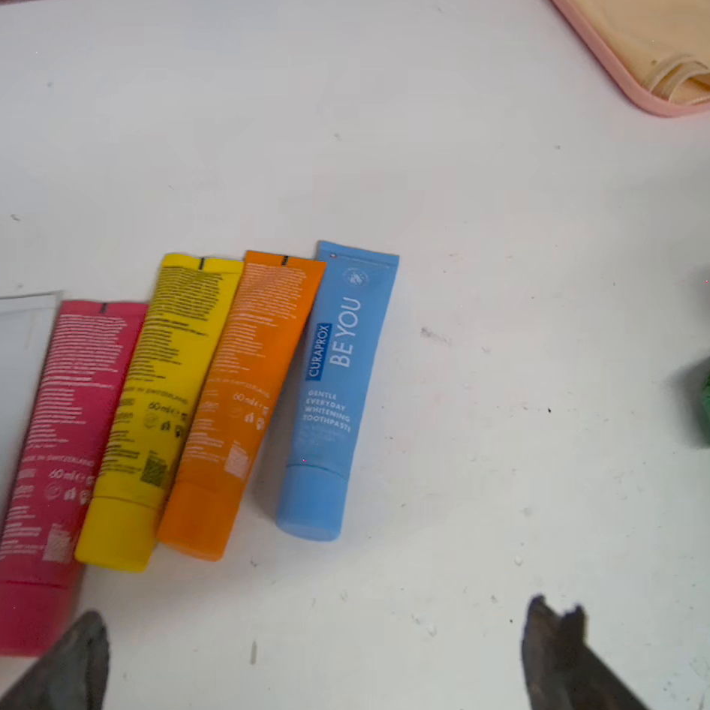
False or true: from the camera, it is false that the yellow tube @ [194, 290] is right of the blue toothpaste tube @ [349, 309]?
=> true
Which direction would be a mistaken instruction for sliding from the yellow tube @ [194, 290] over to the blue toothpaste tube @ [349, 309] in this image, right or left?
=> left
